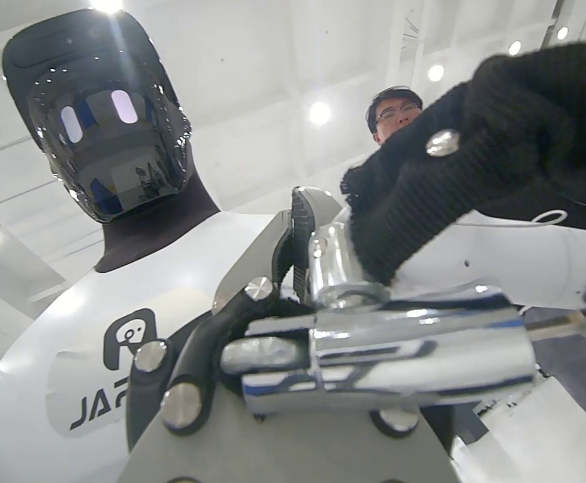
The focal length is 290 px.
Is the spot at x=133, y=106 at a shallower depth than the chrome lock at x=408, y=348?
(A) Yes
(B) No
B
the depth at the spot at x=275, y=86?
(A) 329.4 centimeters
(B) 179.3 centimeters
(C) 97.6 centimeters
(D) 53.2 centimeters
A
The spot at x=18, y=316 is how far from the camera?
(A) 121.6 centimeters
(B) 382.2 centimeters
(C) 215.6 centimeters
B
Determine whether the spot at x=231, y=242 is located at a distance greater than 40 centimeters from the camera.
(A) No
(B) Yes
A
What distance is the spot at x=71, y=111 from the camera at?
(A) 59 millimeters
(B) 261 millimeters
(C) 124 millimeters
B
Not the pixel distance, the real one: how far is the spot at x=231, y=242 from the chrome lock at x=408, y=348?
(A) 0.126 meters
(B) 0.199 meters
B
